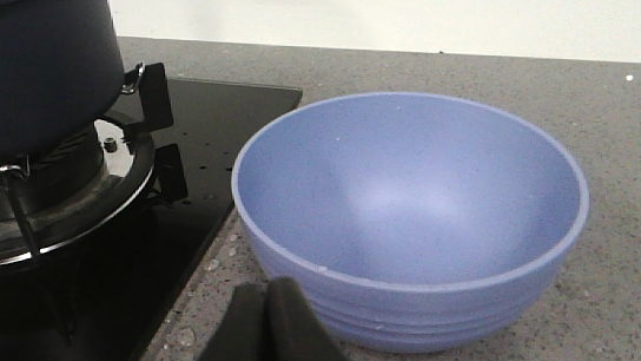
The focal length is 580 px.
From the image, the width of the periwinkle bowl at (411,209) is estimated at 12.9 cm.
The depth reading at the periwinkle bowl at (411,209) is 32.1 cm.
